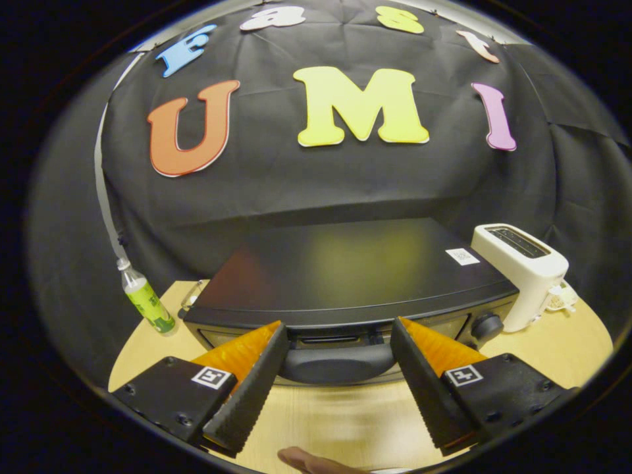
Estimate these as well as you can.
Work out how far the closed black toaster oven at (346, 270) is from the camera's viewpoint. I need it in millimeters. 219
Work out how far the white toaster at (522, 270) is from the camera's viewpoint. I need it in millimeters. 217
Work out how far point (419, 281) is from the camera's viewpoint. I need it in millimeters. 183
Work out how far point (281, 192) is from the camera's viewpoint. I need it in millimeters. 549
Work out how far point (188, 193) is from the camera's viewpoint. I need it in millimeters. 549
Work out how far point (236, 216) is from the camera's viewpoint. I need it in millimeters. 568
